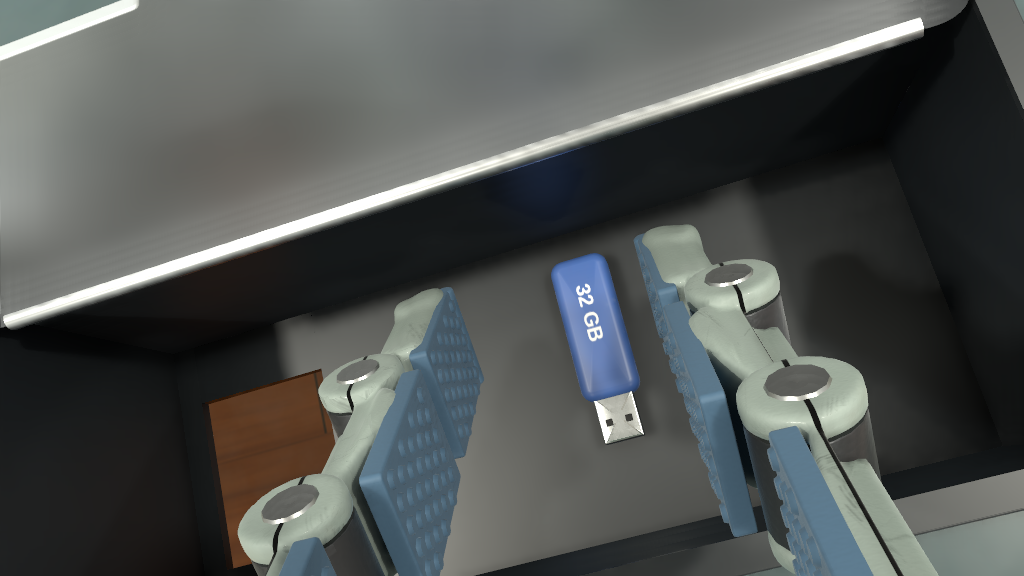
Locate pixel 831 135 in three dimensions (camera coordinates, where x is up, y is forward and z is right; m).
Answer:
(0.044, 0.246, 0.093)

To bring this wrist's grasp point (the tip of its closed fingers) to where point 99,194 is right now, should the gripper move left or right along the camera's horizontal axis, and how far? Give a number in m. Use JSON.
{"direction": "left", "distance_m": 0.093}

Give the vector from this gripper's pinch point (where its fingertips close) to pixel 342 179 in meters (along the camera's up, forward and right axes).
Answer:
(0.036, 0.016, -0.046)

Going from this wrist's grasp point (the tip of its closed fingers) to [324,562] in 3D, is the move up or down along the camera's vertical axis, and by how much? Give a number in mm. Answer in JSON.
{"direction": "down", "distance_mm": 23}

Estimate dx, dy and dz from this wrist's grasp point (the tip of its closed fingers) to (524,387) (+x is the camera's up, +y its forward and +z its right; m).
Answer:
(-0.019, 0.097, -0.005)

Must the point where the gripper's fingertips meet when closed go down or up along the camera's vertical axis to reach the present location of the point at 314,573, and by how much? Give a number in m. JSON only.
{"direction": "down", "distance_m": 0.024}

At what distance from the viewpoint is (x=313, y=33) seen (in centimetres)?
14.4

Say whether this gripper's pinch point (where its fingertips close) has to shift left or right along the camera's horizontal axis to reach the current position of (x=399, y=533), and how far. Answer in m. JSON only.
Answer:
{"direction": "left", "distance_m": 0.025}

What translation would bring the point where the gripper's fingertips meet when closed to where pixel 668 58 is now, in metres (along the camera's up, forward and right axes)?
(0.059, 0.001, 0.023)

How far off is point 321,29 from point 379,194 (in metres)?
0.05

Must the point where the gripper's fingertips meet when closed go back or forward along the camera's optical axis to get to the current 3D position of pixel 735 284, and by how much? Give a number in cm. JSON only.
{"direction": "back", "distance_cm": 2.8}

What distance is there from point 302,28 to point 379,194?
0.06 meters

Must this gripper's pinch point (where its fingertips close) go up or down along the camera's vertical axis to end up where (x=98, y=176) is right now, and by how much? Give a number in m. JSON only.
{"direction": "up", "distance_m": 0.035}

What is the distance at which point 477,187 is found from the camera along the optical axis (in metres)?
0.22

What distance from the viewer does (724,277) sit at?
5.69 inches

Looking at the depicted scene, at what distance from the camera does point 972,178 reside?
0.20m

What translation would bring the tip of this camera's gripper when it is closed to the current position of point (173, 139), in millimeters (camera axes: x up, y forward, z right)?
(41, -8, -74)

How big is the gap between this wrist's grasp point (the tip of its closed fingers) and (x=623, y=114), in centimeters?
5.5

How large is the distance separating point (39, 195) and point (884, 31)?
0.18 m

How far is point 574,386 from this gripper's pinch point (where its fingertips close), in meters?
0.10
